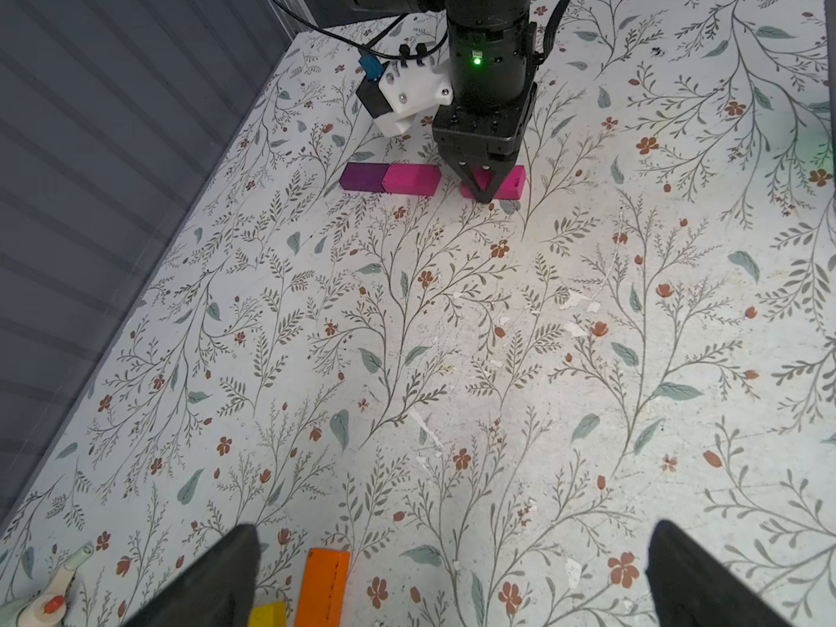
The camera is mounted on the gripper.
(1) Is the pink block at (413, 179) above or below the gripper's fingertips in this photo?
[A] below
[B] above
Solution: B
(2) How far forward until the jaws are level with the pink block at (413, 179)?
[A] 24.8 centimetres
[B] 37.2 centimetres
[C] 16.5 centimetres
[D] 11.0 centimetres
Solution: B
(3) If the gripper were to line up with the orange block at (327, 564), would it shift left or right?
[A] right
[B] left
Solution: B
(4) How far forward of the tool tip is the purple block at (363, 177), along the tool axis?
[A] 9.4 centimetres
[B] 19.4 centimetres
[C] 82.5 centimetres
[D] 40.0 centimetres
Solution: D
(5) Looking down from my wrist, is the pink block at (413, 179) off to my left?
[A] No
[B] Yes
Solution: B
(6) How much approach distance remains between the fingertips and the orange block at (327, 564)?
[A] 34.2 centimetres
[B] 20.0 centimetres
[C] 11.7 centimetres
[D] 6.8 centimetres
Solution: C
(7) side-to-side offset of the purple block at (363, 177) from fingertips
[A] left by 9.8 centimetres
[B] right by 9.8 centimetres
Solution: A
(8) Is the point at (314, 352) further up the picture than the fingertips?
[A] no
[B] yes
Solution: B
